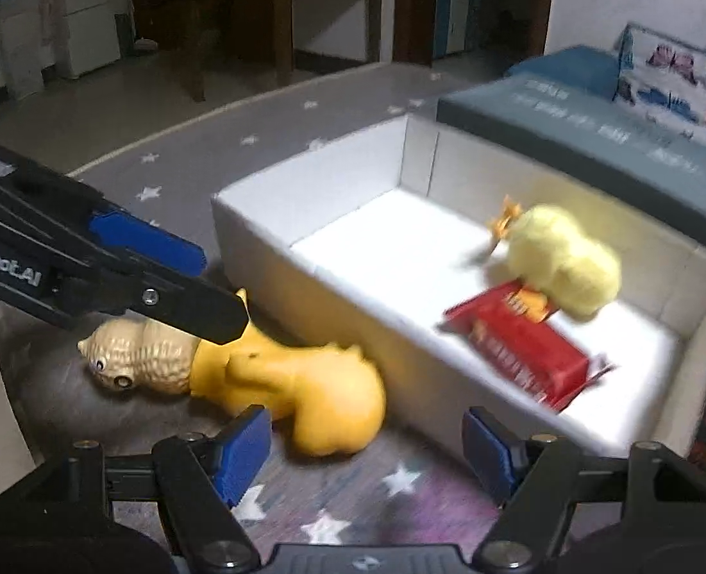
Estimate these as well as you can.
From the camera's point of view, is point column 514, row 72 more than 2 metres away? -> no
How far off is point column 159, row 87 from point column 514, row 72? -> 2.528 metres
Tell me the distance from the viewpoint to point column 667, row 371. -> 0.254 metres
